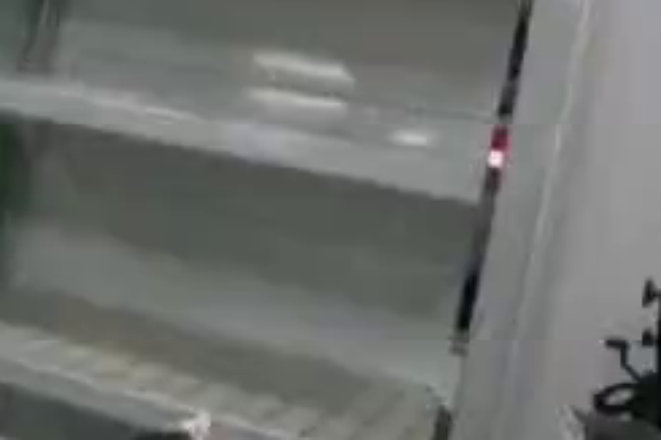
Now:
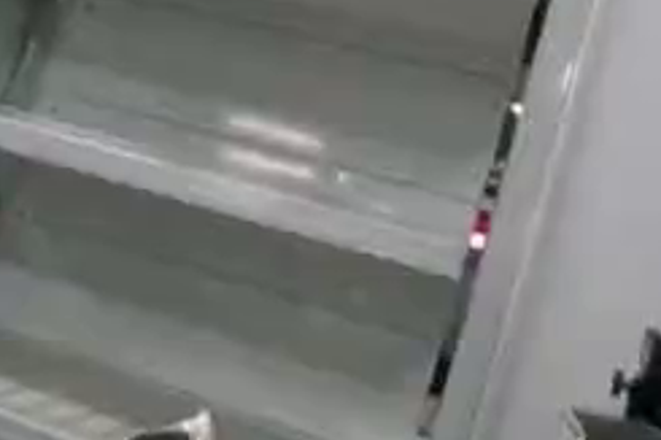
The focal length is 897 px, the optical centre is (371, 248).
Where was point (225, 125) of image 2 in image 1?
[241, 69]
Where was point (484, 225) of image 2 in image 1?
[501, 143]
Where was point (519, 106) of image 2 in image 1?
[529, 23]
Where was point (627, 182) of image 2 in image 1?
[649, 91]
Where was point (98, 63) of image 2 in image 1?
[111, 19]
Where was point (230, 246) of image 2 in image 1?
[258, 190]
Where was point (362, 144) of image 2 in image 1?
[379, 76]
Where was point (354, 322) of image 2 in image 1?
[386, 254]
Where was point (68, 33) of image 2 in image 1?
out of view
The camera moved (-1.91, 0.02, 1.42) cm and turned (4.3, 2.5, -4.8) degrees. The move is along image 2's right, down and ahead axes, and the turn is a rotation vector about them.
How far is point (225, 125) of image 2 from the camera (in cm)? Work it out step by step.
Same point in image 1: (241, 69)
Lens distortion: small
Without the rotation = (241, 69) rotated by (-4.3, -2.5, 4.8) degrees = (215, 125)
Shift in x = 215 - 225 = -10 px
Pixels from centre = 215 - 371 = -156 px
Depth = (focal length * move right - pixels from centre * move ahead) / shift = (897 * (-1.91) - (-156) * 1.42) / (-10) = (-1713.27 - (-221.52)) / (-10) = -1491.75 / (-10) = 149.2 cm
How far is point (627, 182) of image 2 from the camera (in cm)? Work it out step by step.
Same point in image 1: (649, 91)
Lens distortion: small
Without the rotation = (649, 91) rotated by (-4.3, -2.5, 4.8) degrees = (613, 183)
Shift in x = 613 - 627 = -14 px
Pixels from centre = 613 - 371 = 242 px
Depth = (focal length * move right - pixels from centre * move ahead) / shift = (897 * (-1.91) - 242 * 1.42) / (-14) = (-1713.27 - 343.64) / (-14) = -2056.91 / (-14) = 146.9 cm
